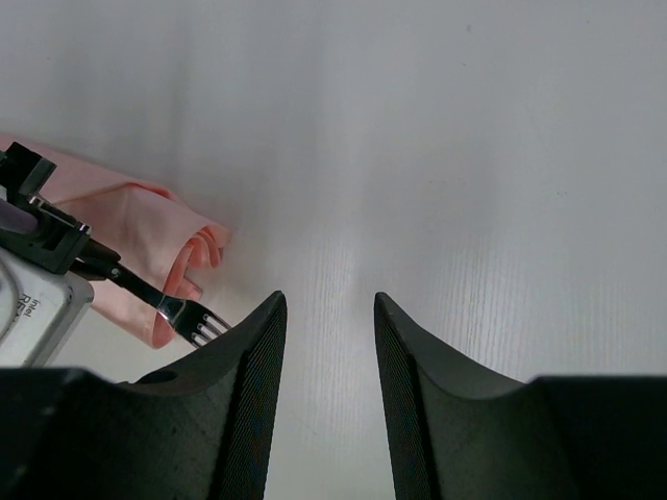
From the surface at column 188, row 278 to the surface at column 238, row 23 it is 0.21 m.
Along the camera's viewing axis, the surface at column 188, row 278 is 0.33 m out.
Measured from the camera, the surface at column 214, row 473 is 0.07 m away.
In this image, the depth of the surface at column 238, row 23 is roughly 0.33 m.
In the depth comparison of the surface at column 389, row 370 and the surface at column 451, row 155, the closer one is the surface at column 389, row 370.
